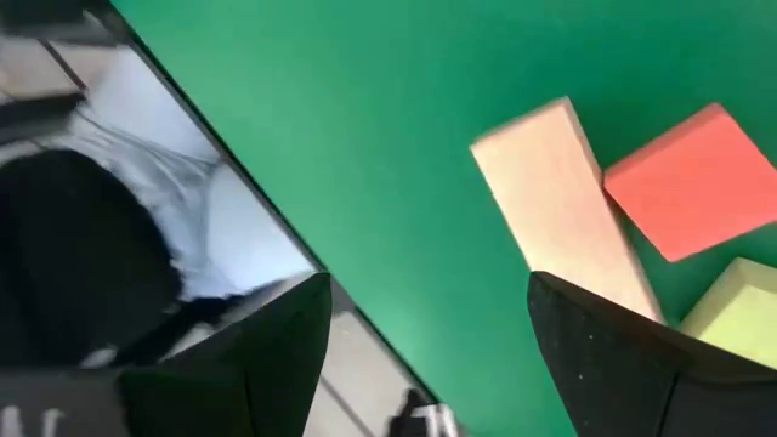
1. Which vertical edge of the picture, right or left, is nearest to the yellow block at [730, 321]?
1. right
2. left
1
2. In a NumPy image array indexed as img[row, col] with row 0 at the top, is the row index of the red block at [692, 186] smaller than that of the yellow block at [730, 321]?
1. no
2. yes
2
